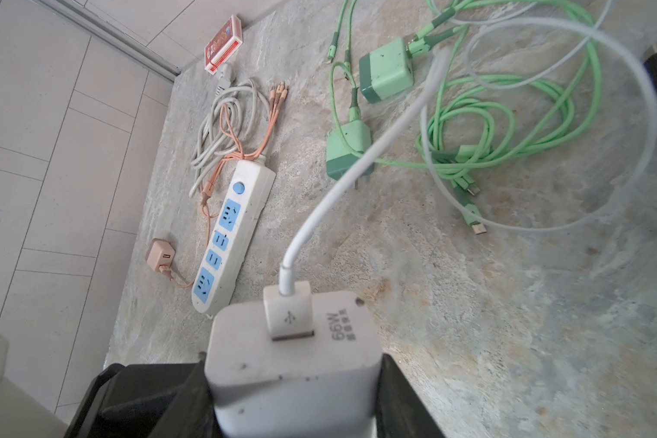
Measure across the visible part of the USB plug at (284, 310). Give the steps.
True size ~ 1.3 cm
Edges: (265, 313), (312, 308)
Size in the image = sqrt((312 - 265)**2 + (313 - 308)**2) = 47 px
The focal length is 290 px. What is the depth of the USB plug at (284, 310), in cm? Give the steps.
Depth = focal length * true size / size in the image = 290 * 1.3 / 47 = 8.0 cm
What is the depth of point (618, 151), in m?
0.178
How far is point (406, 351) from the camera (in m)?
0.228
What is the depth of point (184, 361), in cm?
40.9
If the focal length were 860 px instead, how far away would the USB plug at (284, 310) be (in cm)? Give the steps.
Depth = focal length * true size / size in the image = 860 * 1.3 / 47 = 23.8 cm
